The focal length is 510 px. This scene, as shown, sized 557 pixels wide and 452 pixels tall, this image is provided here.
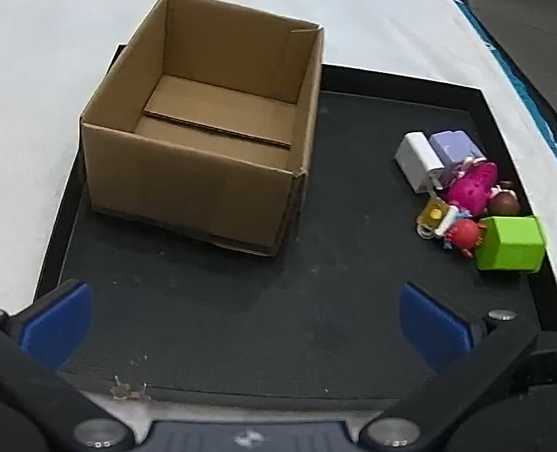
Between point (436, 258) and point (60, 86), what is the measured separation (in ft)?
1.324

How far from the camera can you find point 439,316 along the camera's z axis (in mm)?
117

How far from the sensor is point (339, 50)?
589 mm

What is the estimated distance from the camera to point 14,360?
0.075 meters

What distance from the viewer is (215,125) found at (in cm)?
45.6

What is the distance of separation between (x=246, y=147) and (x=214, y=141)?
1.15 inches

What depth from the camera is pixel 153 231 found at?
387 mm

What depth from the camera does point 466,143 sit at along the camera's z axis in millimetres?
463

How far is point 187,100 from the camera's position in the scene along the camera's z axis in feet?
1.547

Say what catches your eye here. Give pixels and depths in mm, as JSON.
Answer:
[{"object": "black tray", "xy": [253, 309], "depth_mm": 366}, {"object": "white block", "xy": [415, 160], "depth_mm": 456}, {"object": "red toy", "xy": [462, 234], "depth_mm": 419}, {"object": "green cube", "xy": [513, 243], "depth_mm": 394}, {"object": "lilac block", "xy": [455, 147], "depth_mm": 456}, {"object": "magenta toy", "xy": [472, 184], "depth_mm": 439}]

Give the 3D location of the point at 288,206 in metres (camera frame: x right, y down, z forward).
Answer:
(0.007, -0.013, 0.336)

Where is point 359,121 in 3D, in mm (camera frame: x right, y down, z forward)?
(85, -107, 511)

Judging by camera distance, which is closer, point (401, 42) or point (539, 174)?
point (539, 174)

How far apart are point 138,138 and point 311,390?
206mm

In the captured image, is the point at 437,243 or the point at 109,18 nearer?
the point at 437,243

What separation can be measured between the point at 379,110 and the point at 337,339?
273mm

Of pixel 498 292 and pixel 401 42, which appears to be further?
pixel 401 42

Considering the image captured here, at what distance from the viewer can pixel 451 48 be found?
63.0cm
